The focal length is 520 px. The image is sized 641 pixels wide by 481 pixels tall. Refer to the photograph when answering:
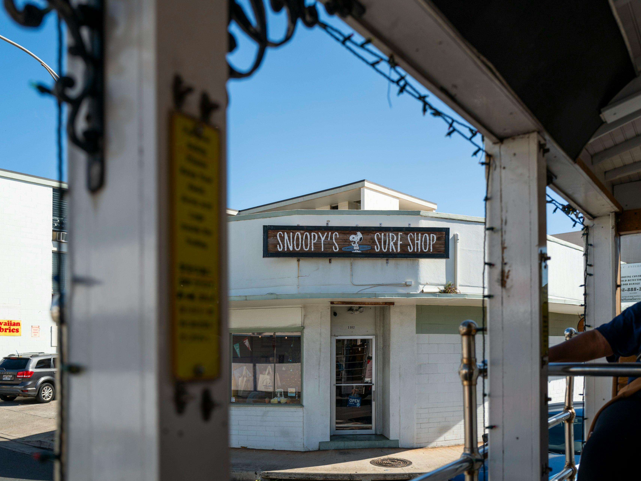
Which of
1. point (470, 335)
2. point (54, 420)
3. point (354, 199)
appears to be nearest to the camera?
point (470, 335)

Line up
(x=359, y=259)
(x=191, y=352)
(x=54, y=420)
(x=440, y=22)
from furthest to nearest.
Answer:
(x=54, y=420) > (x=359, y=259) > (x=440, y=22) > (x=191, y=352)

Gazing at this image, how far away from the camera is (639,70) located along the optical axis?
3.29 meters

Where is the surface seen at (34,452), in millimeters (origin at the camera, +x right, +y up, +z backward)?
(-5784, -4276, -10399)

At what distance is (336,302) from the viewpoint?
1153cm

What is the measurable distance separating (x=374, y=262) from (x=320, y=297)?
4.80 ft

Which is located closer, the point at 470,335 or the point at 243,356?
the point at 470,335

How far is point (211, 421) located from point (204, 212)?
41cm

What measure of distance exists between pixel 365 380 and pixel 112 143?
453 inches

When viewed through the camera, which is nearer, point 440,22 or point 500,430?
point 440,22

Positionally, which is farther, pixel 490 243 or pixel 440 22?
pixel 490 243

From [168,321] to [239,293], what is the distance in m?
10.8

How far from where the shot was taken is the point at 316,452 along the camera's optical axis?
11.1 metres

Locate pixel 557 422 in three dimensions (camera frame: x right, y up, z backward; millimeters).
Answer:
(1473, -1126, -3209)

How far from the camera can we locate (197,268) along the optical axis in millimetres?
1019

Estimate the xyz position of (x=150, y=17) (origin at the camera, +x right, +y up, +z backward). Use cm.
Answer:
(-32, 42, -97)

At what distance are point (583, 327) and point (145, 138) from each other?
5.07 m

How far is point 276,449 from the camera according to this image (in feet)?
37.5

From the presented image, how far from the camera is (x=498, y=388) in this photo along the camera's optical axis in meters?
2.64

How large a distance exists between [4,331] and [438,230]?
15613 millimetres

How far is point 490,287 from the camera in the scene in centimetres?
280

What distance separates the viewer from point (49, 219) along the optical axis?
19243 millimetres

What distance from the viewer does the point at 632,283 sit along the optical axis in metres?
21.9
